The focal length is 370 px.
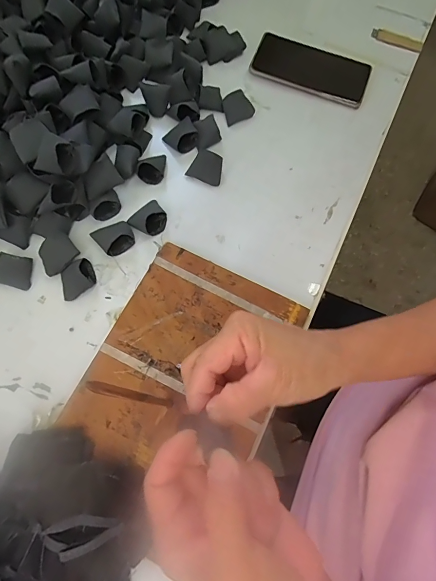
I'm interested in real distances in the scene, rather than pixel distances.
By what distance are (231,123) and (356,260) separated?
3.002 ft

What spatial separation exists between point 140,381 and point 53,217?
0.671 feet

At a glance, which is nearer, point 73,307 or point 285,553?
point 285,553

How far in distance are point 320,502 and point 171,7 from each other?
0.656 m

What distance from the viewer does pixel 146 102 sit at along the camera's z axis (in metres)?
0.480

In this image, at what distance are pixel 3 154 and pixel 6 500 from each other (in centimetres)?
34.8

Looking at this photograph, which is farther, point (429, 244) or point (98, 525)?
point (429, 244)

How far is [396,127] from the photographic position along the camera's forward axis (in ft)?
4.479

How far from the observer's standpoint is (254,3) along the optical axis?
23.36 inches

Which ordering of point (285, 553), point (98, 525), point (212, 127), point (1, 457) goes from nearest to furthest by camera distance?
point (285, 553)
point (98, 525)
point (1, 457)
point (212, 127)

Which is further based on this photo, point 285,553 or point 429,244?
point 429,244

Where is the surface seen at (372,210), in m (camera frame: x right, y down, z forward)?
(0.551, -0.287, 1.306)

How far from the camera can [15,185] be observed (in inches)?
15.75

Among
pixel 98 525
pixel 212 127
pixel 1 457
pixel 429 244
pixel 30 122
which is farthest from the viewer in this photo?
pixel 429 244

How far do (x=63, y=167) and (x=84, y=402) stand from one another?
0.241 m

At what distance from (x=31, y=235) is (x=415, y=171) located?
1463mm

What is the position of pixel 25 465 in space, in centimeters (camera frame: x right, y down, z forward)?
(-17.4, 15.9, 33.3)

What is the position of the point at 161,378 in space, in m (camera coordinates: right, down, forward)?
(-0.056, 0.088, 0.366)

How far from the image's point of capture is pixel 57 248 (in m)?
0.397

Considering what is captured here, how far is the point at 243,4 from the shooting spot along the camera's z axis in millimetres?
593

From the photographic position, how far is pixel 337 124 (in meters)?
0.500

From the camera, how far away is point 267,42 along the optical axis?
525 mm

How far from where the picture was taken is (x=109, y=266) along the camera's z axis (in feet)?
1.366
